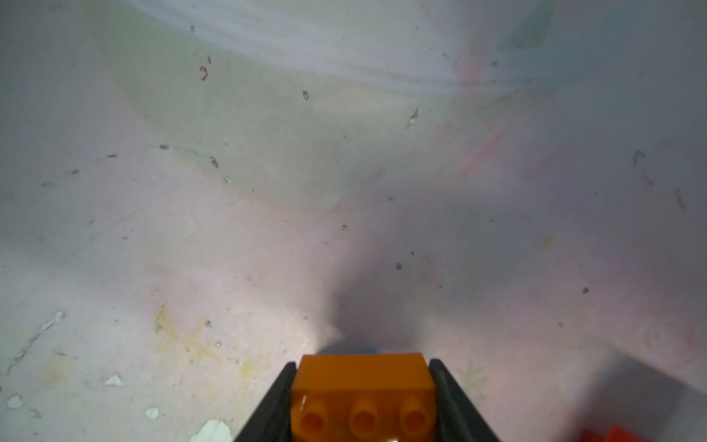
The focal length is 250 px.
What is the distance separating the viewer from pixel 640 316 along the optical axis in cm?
12.6

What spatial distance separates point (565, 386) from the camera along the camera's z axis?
0.425 feet

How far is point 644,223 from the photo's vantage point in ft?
0.393

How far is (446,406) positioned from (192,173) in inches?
4.91

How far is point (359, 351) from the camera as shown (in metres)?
0.122

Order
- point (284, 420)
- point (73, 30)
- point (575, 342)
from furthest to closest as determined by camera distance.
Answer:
1. point (575, 342)
2. point (73, 30)
3. point (284, 420)

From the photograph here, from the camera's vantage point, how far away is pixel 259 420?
6.1cm

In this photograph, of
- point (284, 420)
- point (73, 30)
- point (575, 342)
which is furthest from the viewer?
point (575, 342)

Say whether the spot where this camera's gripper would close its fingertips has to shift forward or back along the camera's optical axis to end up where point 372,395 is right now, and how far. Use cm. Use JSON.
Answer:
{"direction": "back", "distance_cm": 2.6}

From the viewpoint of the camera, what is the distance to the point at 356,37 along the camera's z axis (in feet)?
0.343

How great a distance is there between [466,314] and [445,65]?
107 millimetres

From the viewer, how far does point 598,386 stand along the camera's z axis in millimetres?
130

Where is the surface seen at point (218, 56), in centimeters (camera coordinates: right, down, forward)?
(-5.8, -6.7, 10.3)

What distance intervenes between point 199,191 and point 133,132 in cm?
3.5

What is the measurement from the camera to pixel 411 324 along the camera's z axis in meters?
0.122

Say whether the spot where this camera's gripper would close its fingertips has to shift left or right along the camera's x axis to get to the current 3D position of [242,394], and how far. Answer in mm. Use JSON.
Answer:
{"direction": "left", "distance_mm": 57}

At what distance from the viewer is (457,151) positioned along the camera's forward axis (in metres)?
0.112

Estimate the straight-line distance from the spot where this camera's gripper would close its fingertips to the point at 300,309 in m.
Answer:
0.039

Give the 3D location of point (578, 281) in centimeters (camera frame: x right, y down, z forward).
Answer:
(10.9, 2.4, 12.2)

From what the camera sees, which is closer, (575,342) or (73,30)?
(73,30)

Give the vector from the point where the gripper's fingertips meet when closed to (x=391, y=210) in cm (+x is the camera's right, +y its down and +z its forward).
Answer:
(1.5, -5.8, 1.9)

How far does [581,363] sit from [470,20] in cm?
16.4

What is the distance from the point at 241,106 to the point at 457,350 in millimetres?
147

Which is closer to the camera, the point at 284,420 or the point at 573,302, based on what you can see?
the point at 284,420

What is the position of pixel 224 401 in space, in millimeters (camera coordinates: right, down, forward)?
(-66, 80, 123)

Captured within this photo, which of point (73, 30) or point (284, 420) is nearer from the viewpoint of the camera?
point (284, 420)
